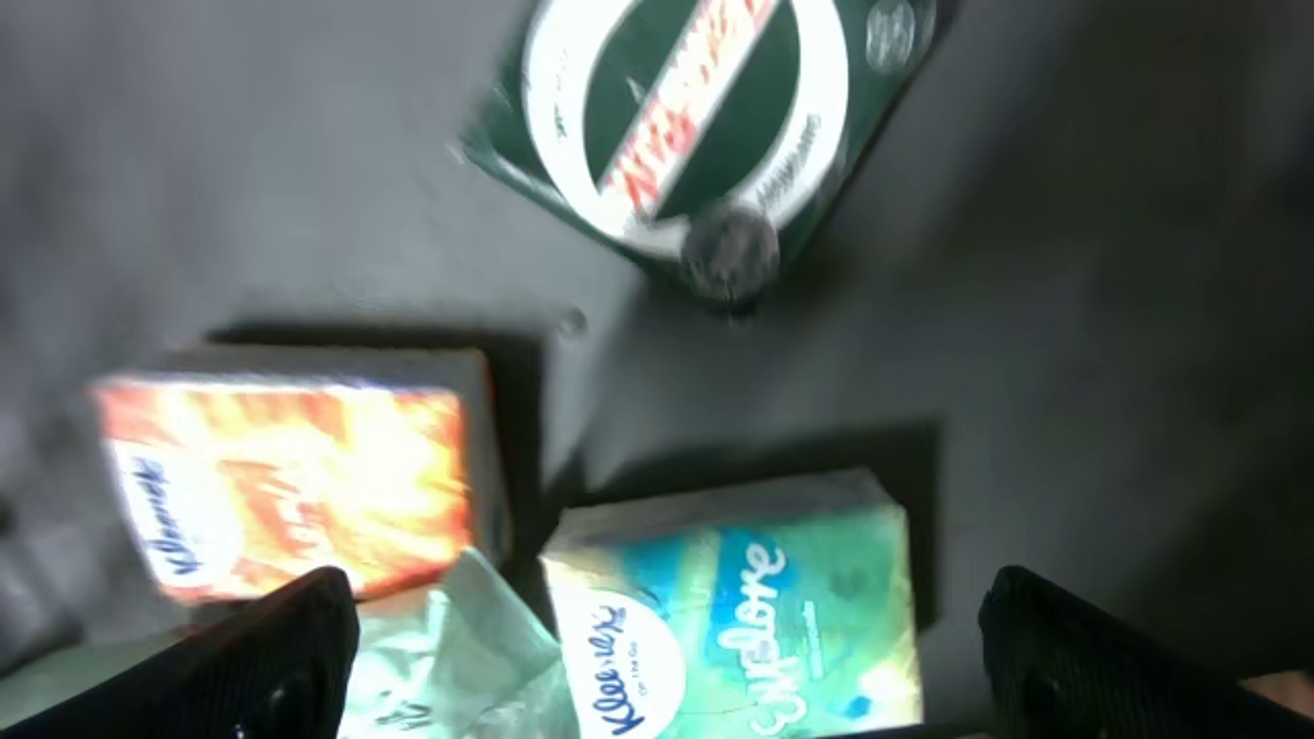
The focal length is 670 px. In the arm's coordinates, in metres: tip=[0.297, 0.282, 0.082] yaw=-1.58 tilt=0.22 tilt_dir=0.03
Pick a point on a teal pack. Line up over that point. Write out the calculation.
Teal pack: at (731, 592)
Where the gripper would land: (661, 448)
Error right in the picture ≈ 0.014 m
Error up in the picture ≈ -0.019 m
Picture right, in the arm's axes = (cos(yaw), sin(yaw)) = (cos(-1.58), sin(-1.58)) = (-0.009, -1.000)
Picture up, in the arm's axes = (-sin(yaw), cos(yaw)) = (1.000, -0.009)
Move = error right × picture right + error up × picture up = 0.014 × (-0.009, -1.000) + (-0.019) × (1.000, -0.009) = (-0.019, -0.014) m
Target = tip + move = (0.297, 0.282) + (-0.019, -0.014) = (0.278, 0.268) m
Length of the move = √((-0.019)² + (-0.014)²) = 0.024 m
Lined up already (within 0.02 m)? 0.024 ≥ 0.02, so no
